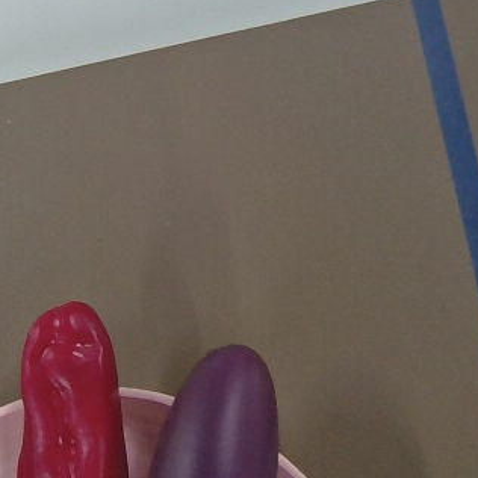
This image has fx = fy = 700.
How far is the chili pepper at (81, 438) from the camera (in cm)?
22.4
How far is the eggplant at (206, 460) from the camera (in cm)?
21.8
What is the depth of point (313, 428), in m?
0.263
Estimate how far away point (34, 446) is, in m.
0.225
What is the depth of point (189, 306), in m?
0.280
